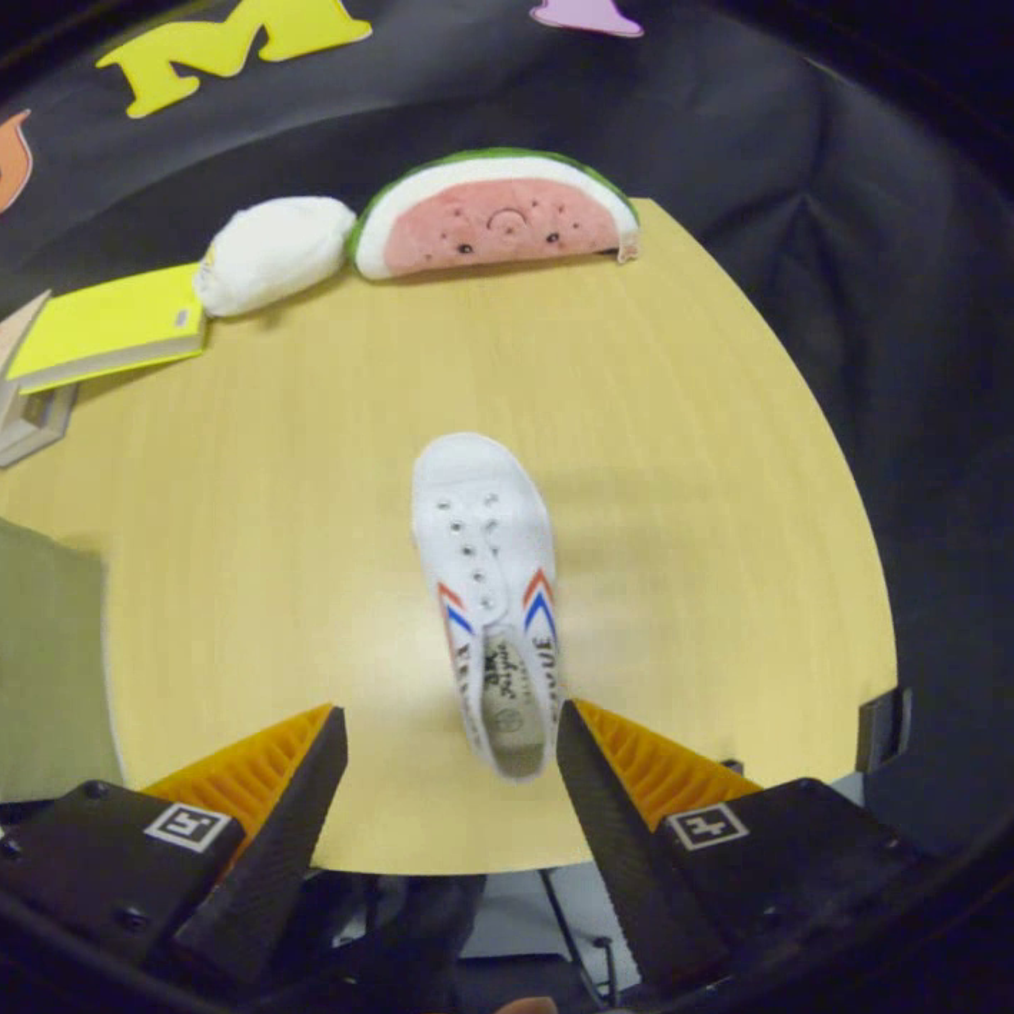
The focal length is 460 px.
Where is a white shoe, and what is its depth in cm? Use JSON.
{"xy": [478, 505], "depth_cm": 27.2}
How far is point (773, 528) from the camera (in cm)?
26.8
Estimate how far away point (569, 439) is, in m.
0.31
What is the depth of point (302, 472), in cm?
33.3
